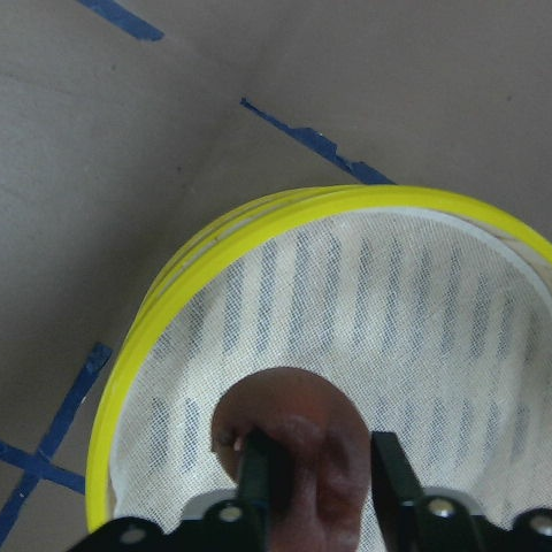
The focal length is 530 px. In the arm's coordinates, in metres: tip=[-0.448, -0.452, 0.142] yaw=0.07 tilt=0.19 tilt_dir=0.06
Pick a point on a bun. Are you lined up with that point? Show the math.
Bun: at (288, 415)
Where the gripper would land: (320, 469)
Error right in the picture ≈ -0.010 m
Error up in the picture ≈ 0.018 m
Picture right, in the arm's axes = (cos(yaw), sin(yaw)) = (cos(0.07), sin(0.07)) = (0.998, 0.070)
Picture up, in the arm's axes = (-sin(yaw), cos(yaw)) = (-0.070, 0.998)
Move = error right * picture right + error up * picture up = -0.010 * (0.998, 0.070) + 0.018 * (-0.070, 0.998) = (-0.011, 0.017) m
New position = tip + move = (-0.448, -0.452) + (-0.011, 0.017) = (-0.459, -0.435) m
Length of the move = sqrt((-0.011)^2 + 0.017^2) = 0.02025 m
Lined up (within 0.02 m)? 0.02025 >= 0.02, so no
